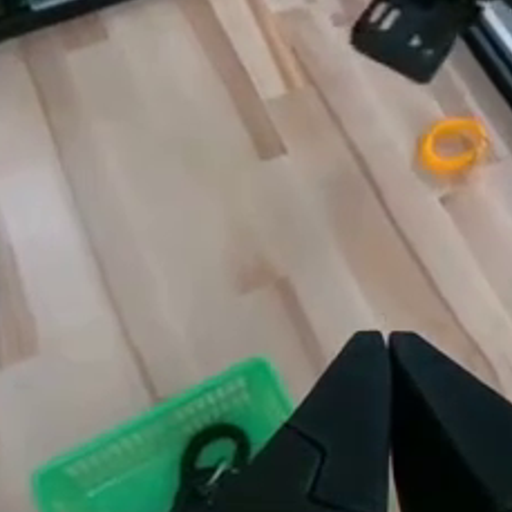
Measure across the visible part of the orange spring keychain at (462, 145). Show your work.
Real span ≈ 5.3 cm
Endpoints: (421, 145), (488, 145)
Span in pixels = 488 − 421 = 67 px
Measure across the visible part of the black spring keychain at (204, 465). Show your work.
Real span ≈ 5.5 cm
Endpoints: (175, 495), (240, 430)
Span in pixels = √((240 − 175)² + (495 − 430)²) = 92 px
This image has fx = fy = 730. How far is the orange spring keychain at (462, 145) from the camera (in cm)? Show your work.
Depth = focal length × real span ÷ span in pixels = 730 × 5.3 ÷ 67 = 57.7 cm
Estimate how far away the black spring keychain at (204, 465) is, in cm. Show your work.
Depth = focal length × real span ÷ span in pixels = 730 × 5.5 ÷ 92 = 43.6 cm
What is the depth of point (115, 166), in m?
0.559
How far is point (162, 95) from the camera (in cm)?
58.9
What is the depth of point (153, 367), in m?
0.494
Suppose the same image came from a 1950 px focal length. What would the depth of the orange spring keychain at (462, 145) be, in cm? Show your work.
Depth = focal length × real span ÷ span in pixels = 1950 × 5.3 ÷ 67 = 154.3 cm
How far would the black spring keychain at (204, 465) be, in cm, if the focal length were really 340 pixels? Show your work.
Depth = focal length × real span ÷ span in pixels = 340 × 5.5 ÷ 92 = 20.3 cm
